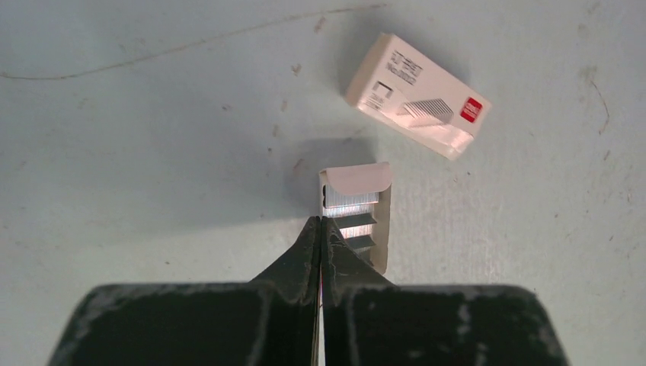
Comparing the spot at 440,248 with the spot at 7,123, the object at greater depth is the spot at 440,248.
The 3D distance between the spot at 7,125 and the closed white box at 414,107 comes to 0.153 meters.
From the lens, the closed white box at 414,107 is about 0.129 meters away.
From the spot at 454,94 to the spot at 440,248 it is 0.090 meters.
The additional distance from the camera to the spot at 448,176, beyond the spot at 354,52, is 0.032 meters.
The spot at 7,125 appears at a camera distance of 0.119 meters.
